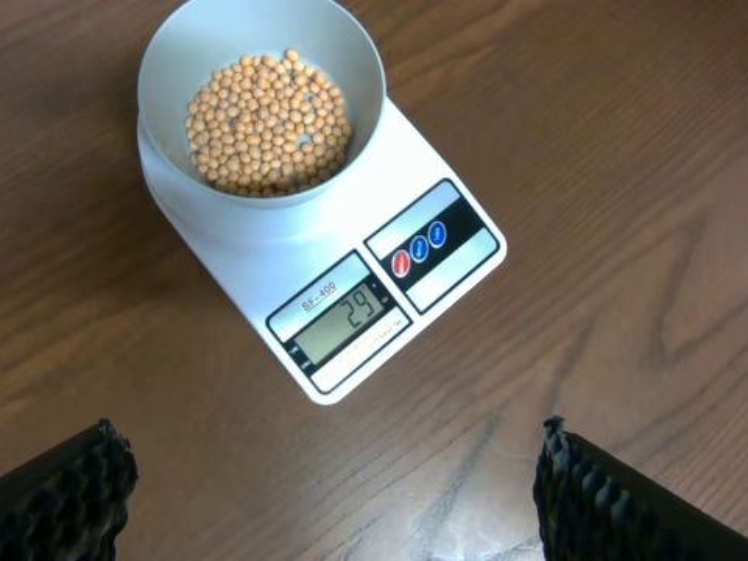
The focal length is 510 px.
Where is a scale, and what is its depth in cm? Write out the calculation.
Position in the image: (343, 262)
Endpoints: (196, 253), (390, 101)
Size in pixels = sqrt((390 - 196)**2 + (253 - 101)**2) = 246 px
True size ~ 13.5 cm
Distance from the camera = focal length * true size / size in pixels = 510 * 13.5 / 246 = 28.0 cm
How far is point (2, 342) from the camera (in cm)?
29.3
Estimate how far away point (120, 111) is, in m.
0.327
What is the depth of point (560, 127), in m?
0.345
